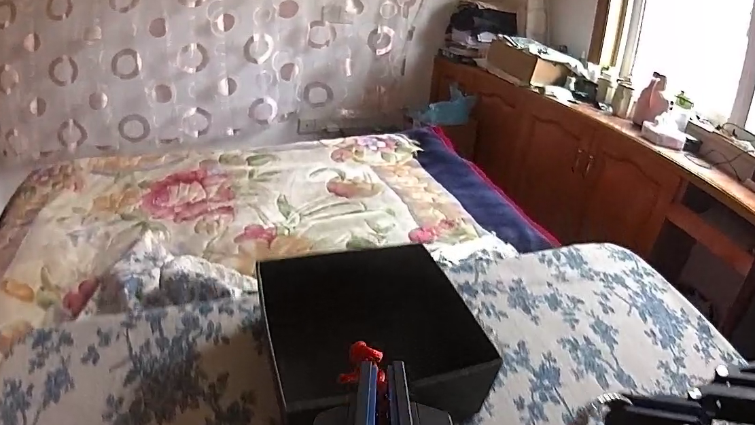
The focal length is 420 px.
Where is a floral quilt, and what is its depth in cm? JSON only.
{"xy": [230, 211], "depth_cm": 99.1}
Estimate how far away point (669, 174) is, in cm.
108.6
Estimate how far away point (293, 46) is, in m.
1.78
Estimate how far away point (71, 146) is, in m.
1.55
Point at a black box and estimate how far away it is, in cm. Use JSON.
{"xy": [391, 300], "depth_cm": 33.1}
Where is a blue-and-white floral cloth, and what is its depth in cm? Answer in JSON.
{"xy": [112, 407], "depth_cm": 23.0}
